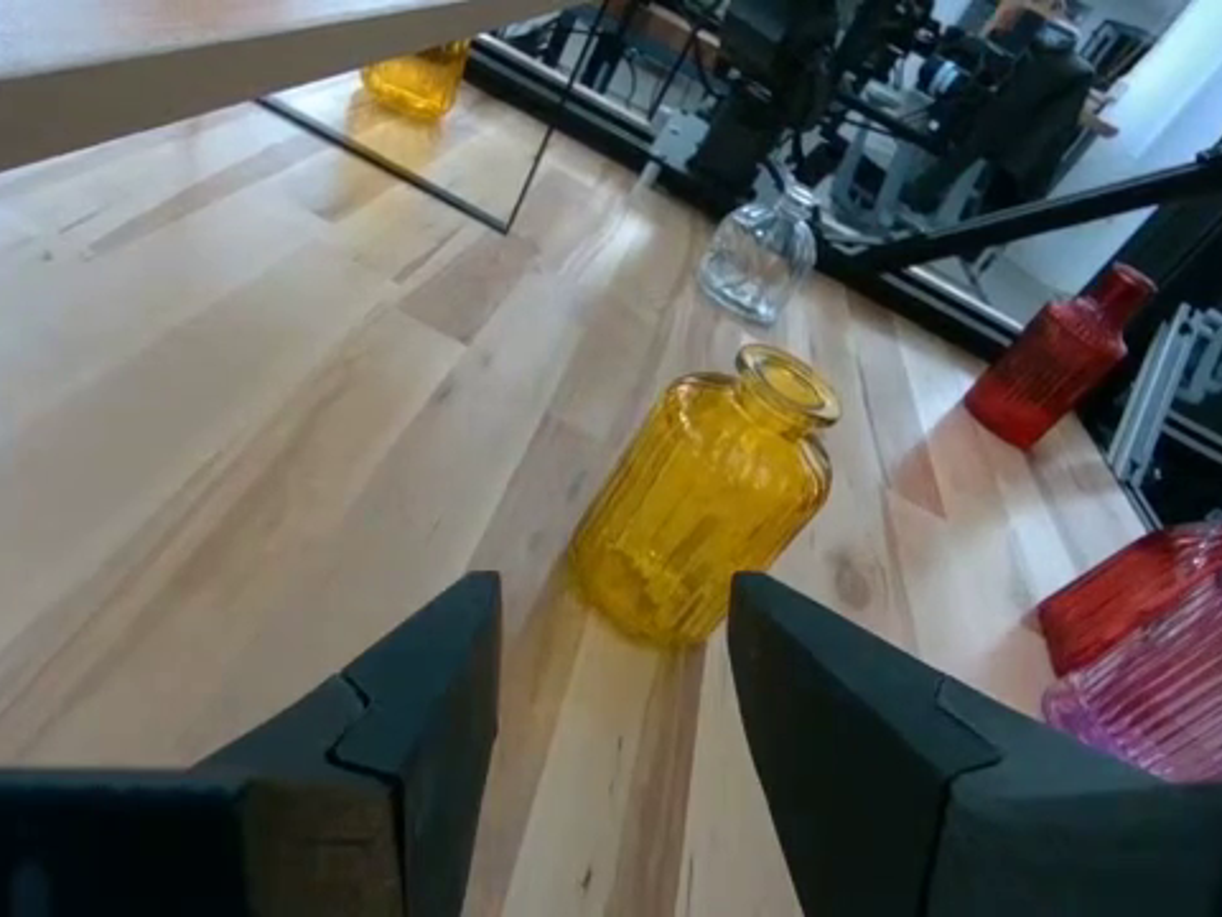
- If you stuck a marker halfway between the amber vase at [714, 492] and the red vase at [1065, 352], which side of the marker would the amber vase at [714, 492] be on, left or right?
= left
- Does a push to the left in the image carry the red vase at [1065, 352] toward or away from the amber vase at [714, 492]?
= toward
